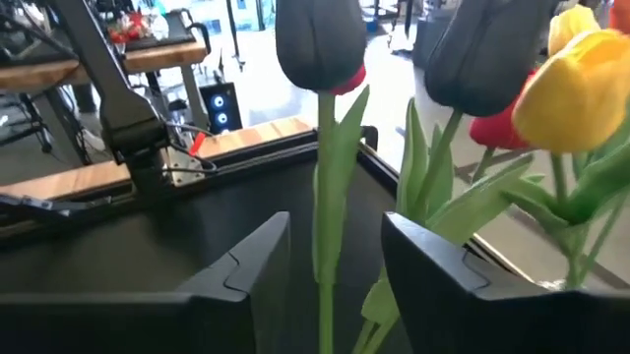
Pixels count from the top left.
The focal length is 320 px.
- Would a gripper entering from the right border of the photo reach the leaf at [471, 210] sooner than one entering from the left border?
= yes
- Which direction, right or left, do you sweep the leaf to get it closer to the gripper, as the camera sees it?
= left
